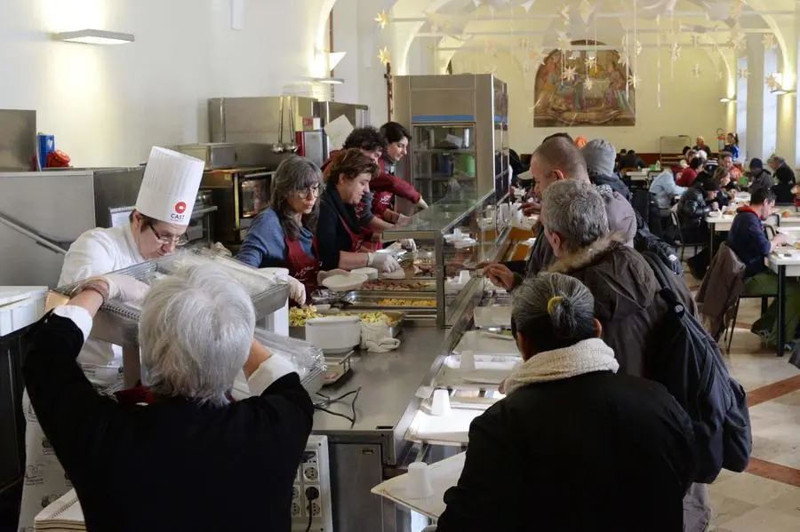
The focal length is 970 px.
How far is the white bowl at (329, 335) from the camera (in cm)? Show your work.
Edges: (304, 334), (361, 334)
Real span ≈ 20.5 cm
Span in pixels = 361 − 304 = 57 px
Distance from the camera = focal length × real span ÷ span in pixels = 970 × 20.5 ÷ 57 = 348.9 cm
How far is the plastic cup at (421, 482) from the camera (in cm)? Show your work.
Edges: (420, 461), (420, 498)
Real span ≈ 10.0 cm
Span in pixels = 498 − 461 = 37 px
Distance from the camera = focal length × real span ÷ span in pixels = 970 × 10.0 ÷ 37 = 262.2 cm
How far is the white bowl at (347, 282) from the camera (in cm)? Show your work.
Edges: (321, 284), (368, 277)
Real span ≈ 22.1 cm
Span in pixels = √((368 − 321)² + (284 − 277)²) = 48 px
Distance from the camera = focal length × real span ÷ span in pixels = 970 × 22.1 ÷ 48 = 446.6 cm
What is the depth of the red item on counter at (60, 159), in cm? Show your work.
Edges: (46, 158), (70, 158)
Real span ≈ 14.2 cm
Span in pixels = 70 − 46 = 24 px
Distance from the camera = focal length × real span ÷ span in pixels = 970 × 14.2 ÷ 24 = 573.9 cm
